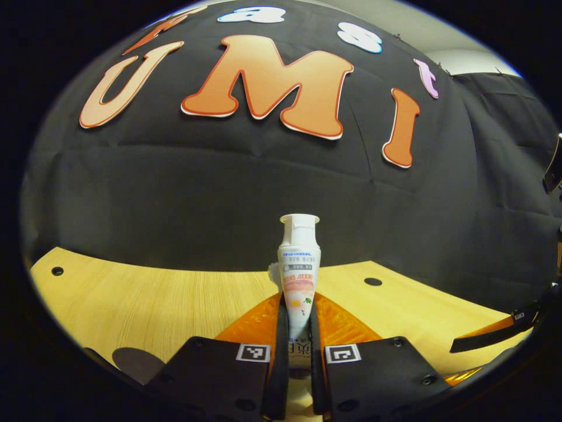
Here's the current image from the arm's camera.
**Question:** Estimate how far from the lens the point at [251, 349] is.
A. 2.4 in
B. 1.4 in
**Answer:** A. 2.4 in

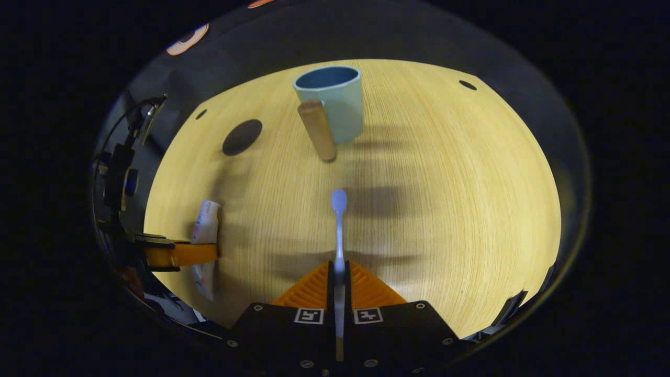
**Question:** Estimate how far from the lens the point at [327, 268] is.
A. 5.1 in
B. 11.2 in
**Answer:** A. 5.1 in

